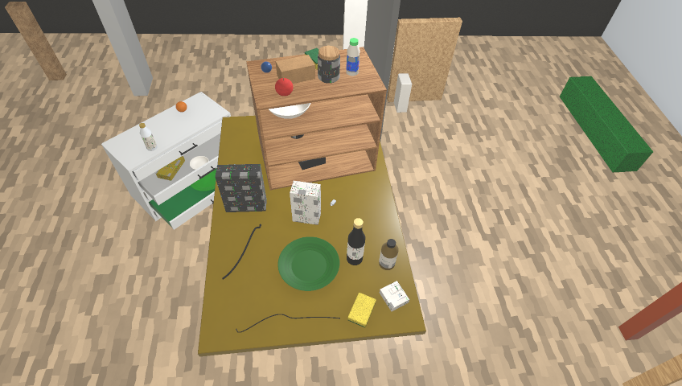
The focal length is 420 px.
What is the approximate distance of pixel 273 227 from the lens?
1.61m

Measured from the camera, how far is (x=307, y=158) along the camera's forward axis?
164.6 cm

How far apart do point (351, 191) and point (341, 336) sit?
61.0cm

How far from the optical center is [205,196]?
266.8 cm

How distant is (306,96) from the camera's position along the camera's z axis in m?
1.45

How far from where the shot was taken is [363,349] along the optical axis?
2.19 meters

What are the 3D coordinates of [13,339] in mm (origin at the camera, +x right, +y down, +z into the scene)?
(-1708, 765, 2171)

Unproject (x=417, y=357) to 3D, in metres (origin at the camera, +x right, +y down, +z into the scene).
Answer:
(0.401, 0.858, 2.174)

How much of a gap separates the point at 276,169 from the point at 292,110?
0.982 feet

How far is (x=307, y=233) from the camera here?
62.87 inches

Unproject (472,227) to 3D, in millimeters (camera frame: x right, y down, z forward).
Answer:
(855, 227, 2709)

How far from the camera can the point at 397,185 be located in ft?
9.59

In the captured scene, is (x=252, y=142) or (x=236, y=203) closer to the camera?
(x=236, y=203)

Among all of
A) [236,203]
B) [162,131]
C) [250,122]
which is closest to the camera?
[236,203]

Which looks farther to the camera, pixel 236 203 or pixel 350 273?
pixel 236 203

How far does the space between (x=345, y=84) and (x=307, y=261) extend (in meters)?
0.66

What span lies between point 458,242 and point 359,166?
1133 millimetres

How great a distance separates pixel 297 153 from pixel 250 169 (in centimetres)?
22.6

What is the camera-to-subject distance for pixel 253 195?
1579mm

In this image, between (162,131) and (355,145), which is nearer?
(355,145)

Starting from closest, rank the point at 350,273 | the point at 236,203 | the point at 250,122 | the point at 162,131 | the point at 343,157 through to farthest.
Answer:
the point at 350,273 < the point at 236,203 < the point at 343,157 < the point at 250,122 < the point at 162,131

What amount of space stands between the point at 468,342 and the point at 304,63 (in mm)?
1681

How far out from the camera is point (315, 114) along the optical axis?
1.60 metres
